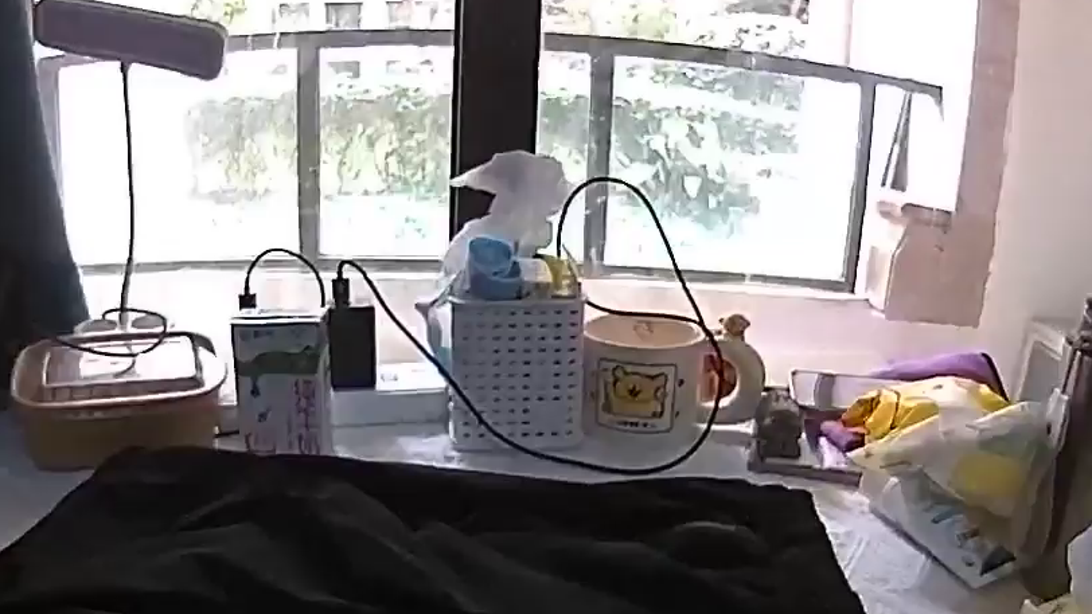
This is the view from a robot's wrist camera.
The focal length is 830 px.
Q: Measure the width of the white basket from the image.
A: 3.7 in
Q: Depth reading at the mug?
A: 23.8 in
Q: how far away is the white basket from the camera in this shot
A: 23.3 in
